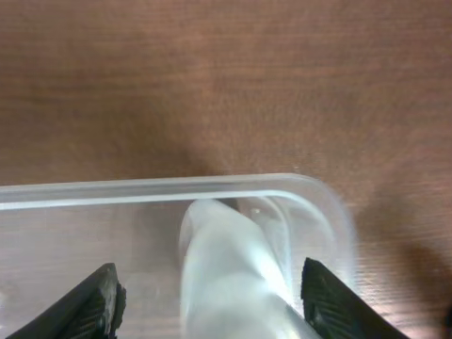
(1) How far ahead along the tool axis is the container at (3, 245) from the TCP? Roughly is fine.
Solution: 7cm
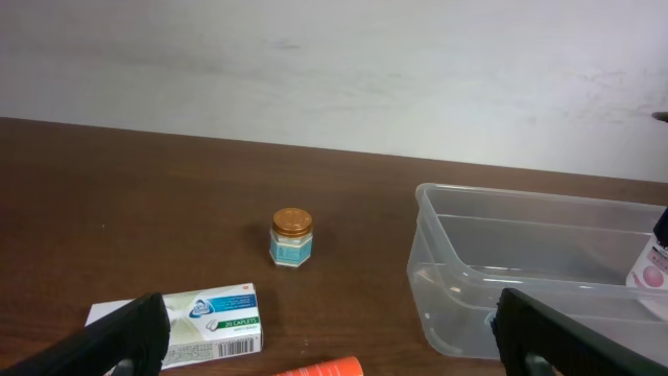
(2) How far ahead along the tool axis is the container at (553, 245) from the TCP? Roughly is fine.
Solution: 23cm
